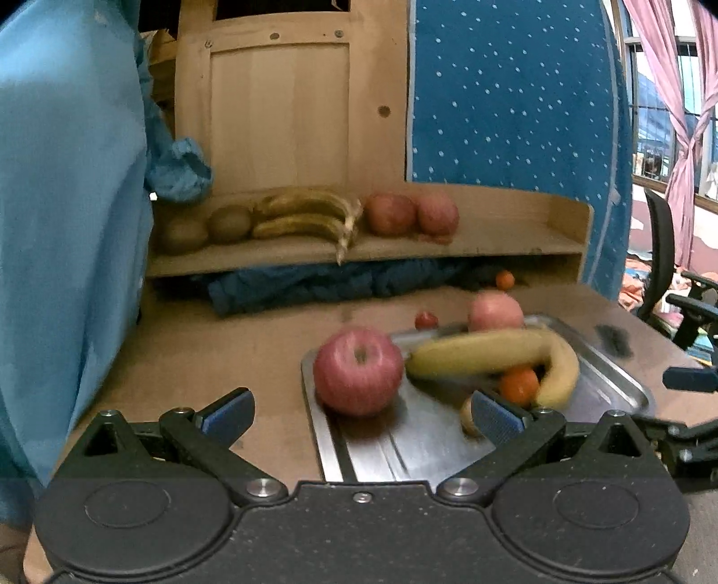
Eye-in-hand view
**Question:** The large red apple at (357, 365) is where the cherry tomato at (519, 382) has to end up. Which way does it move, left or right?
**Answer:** left

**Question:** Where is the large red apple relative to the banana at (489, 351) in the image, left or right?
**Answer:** left

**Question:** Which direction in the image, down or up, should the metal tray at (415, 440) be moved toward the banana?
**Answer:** up

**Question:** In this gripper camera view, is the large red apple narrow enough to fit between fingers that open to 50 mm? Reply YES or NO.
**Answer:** NO

